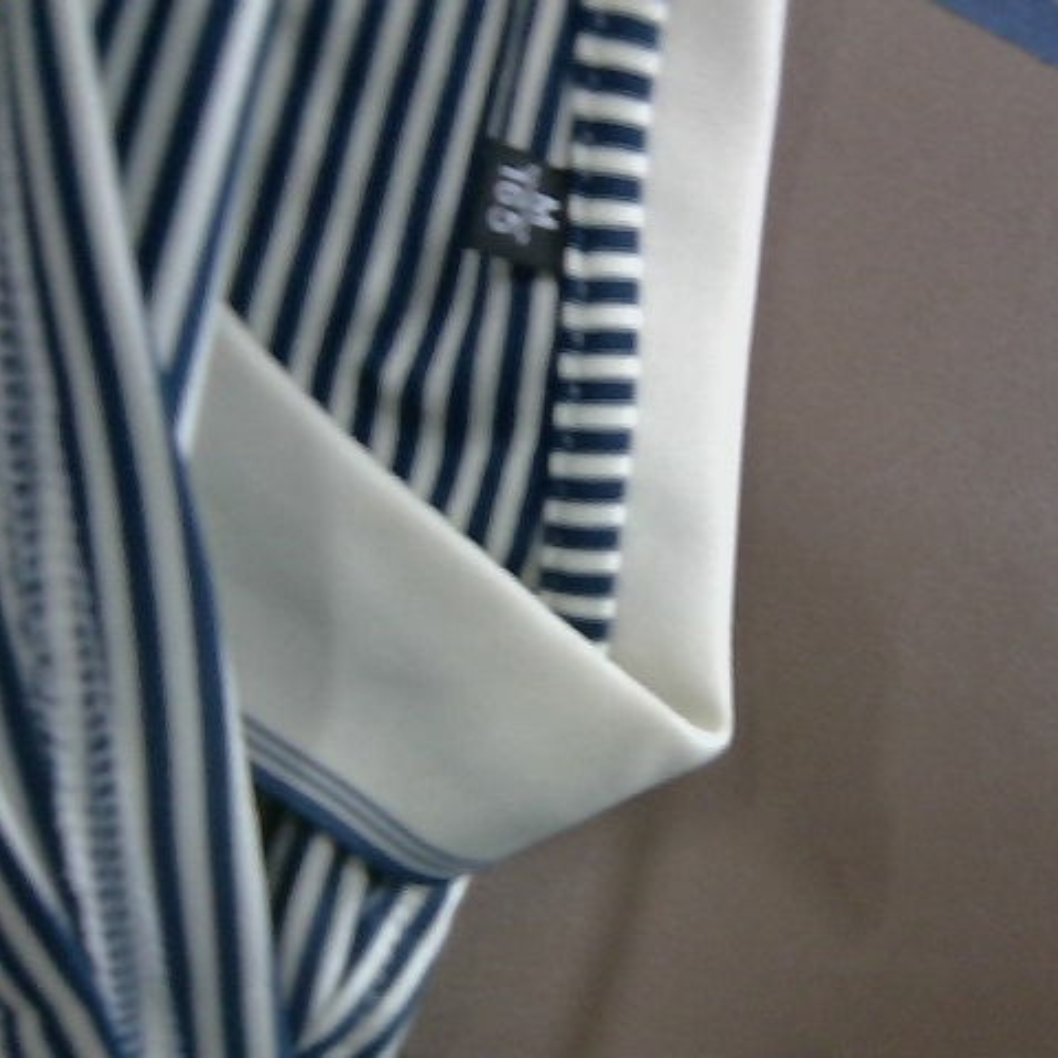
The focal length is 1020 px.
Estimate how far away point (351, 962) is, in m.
0.14
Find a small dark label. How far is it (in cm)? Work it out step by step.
Pixel: (519, 208)
Opposite edges: (512, 260), (528, 156)
Apparent span = √((528 - 512)² + (260 - 156)²) = 105 px
Actual span ≈ 1.3 cm
Distance from the camera = focal length × actual span / apparent span = 1020 × 1.3 / 105 = 12.6 cm
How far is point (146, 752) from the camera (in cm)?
11.7
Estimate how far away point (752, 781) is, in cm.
16.3
